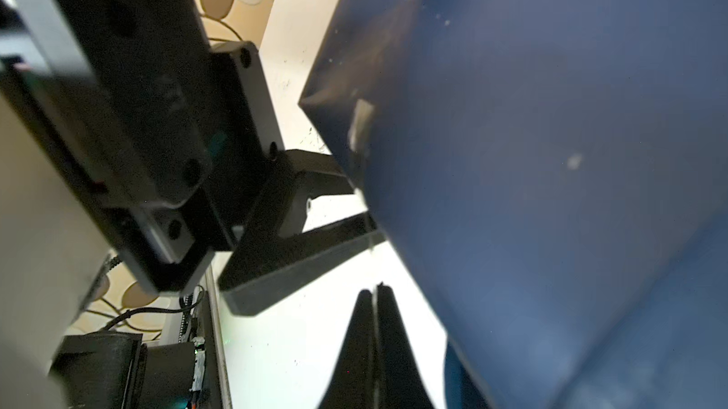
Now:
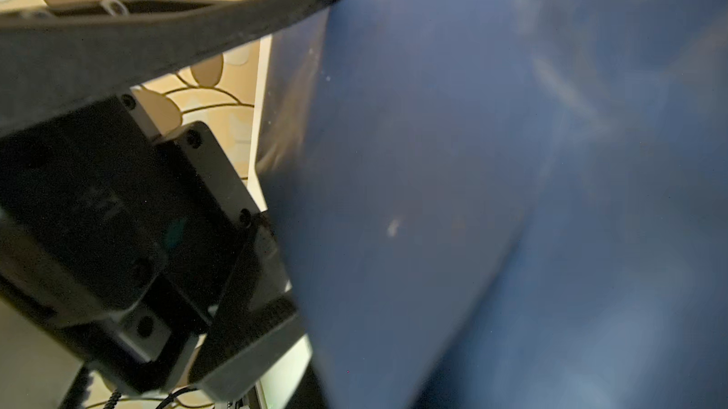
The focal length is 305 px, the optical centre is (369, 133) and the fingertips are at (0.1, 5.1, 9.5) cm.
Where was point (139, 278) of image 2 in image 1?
[189, 178]
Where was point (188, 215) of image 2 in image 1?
[226, 133]
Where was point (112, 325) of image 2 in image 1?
[145, 220]
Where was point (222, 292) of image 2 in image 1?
[248, 215]
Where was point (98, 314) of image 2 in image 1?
[150, 202]
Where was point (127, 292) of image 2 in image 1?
[178, 188]
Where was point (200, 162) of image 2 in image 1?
[246, 83]
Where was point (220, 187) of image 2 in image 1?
[258, 113]
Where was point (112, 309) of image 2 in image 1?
[164, 200]
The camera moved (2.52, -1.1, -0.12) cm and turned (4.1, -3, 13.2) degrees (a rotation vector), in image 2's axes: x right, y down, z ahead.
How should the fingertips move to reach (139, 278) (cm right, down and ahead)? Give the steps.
Same point in image 1: (189, 178)
Lens distortion: small
Corrected for the turn = (189, 178) rotated by (-4.1, 3, -13.2) degrees = (224, 237)
Parallax in x = 224 − 139 = 85 px
Pixels from centre = 224 − 369 = -145 px
Depth = (focal length × move right − pixels from centre × move ahead) ÷ parallax = (305 × 2.52 − (-145) × (-0.12)) ÷ 85 = (768.6 − 17.4) ÷ 85 = 751.2 ÷ 85 = 8.8 cm
Right of the camera ≈ -6.7 cm
Down from the camera ≈ 3.9 cm
From the fingertips = (right, down, depth) − fingertips = (-6.7, 3.9, 8.8) − (0.1, 5.1, 9.5) = (-6.8, -1.2, -0.7) cm
Between the fingers? no
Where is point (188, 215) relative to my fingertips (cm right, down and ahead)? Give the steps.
Same point in image 1: (226, 133)
Lens distortion: small
Corrected for the turn = (226, 133) rotated by (-4.1, 3, -13.2) degrees = (250, 185)
Parallax in x = 250 − 188 = 62 px
Pixels from centre = 250 − 369 = -119 px
Depth = (focal length × move right − pixels from centre × move ahead) ÷ parallax = (305 × 2.52 − (-119) × (-0.12)) ÷ 62 = (768.6 − 14.28) ÷ 62 = 754.32 ÷ 62 = 12.2 cm
Right of the camera ≈ -7.3 cm
Down from the camera ≈ 3.1 cm
From the fingertips = (right, down, depth) − fingertips = (-7.3, 3.1, 12.2) − (0.1, 5.1, 9.5) = (-7.4, -2.0, 2.7) cm
Between the fingers? no
